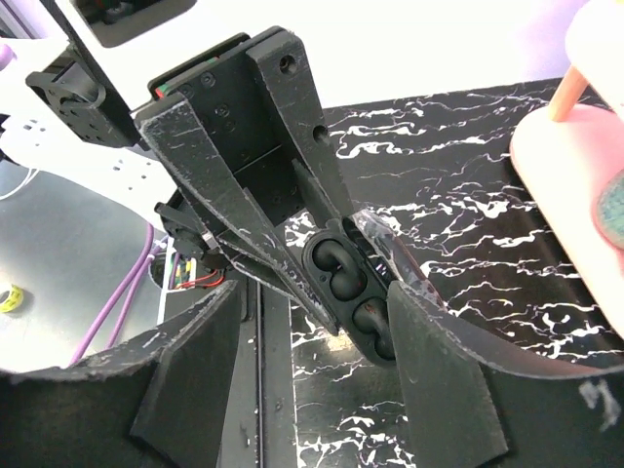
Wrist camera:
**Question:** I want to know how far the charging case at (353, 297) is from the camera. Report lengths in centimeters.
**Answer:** 16.0 centimeters

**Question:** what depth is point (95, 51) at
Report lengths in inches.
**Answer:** 5.7 inches

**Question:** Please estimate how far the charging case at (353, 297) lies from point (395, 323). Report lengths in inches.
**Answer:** 1.1 inches

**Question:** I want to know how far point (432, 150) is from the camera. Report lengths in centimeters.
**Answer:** 58.1 centimeters

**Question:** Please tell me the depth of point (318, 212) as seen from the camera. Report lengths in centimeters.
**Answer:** 19.3 centimeters

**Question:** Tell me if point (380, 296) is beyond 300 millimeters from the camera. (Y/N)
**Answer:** N

